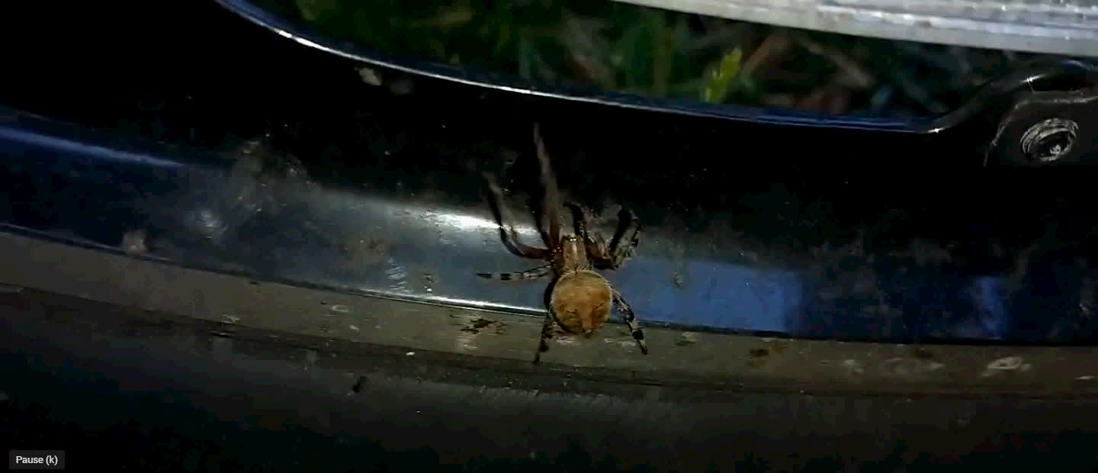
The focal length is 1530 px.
Need to know how long the spider located at <571, 262> is before moving on. (Unit: metres) -> 0.043 meters
Width of the spider located at <571, 262> please. (Unit: metres) -> 0.029 meters
how far away is the spider located at <571, 262> from the camera in this shot
(Unit: metres) -> 0.282 meters
